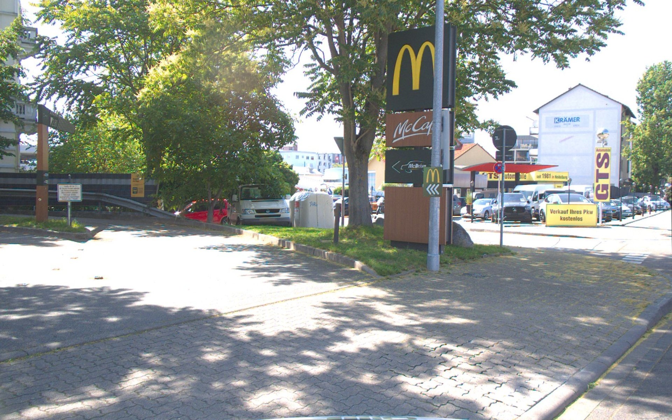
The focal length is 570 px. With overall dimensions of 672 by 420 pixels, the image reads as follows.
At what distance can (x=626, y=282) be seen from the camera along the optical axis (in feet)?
30.8

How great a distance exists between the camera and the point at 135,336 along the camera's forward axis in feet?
17.3

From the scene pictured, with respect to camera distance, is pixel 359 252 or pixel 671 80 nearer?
pixel 359 252

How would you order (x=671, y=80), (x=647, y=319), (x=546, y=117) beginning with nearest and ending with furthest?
(x=647, y=319) < (x=671, y=80) < (x=546, y=117)

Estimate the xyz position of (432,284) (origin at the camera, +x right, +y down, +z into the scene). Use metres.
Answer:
(1.37, 1.12, 8.51)

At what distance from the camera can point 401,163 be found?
38.7 ft

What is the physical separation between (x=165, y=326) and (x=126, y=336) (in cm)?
38

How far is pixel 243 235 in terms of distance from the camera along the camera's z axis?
49.7 feet

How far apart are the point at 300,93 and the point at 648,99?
68.8 m

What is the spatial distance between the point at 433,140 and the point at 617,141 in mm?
69187

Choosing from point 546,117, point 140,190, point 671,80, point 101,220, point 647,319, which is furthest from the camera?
point 546,117

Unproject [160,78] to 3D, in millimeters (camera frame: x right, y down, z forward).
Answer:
(-4664, -3139, 14530)

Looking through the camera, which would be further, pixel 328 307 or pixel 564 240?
pixel 564 240

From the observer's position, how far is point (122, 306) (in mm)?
6413

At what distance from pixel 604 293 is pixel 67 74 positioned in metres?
22.4

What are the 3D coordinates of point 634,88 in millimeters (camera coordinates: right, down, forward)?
(36310, -14025, 70053)

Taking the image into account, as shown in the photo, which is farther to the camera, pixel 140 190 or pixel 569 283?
pixel 140 190

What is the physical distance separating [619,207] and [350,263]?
3489 cm

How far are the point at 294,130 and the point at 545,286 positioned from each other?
15181 millimetres

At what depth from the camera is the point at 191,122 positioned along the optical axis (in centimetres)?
1837

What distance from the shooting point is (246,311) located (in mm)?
6312

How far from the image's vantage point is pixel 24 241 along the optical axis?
13206mm

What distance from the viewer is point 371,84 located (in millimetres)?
12694
